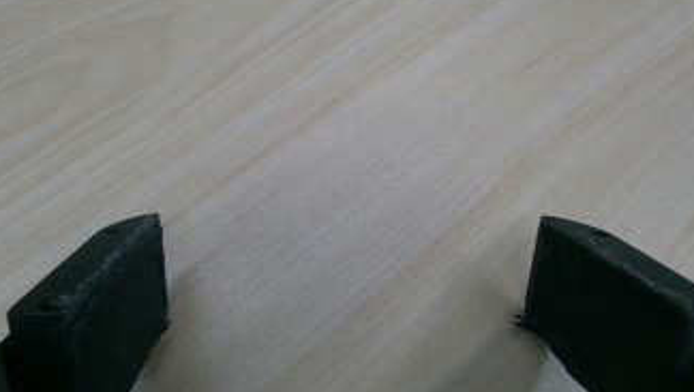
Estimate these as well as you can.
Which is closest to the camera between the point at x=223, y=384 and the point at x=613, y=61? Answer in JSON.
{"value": "point at x=223, y=384"}
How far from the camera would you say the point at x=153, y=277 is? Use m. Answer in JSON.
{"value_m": 0.081}
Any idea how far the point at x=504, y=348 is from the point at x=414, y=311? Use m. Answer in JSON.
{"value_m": 0.020}
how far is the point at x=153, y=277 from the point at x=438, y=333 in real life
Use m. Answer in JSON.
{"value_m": 0.061}
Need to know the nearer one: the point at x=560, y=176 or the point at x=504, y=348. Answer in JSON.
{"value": "point at x=504, y=348"}
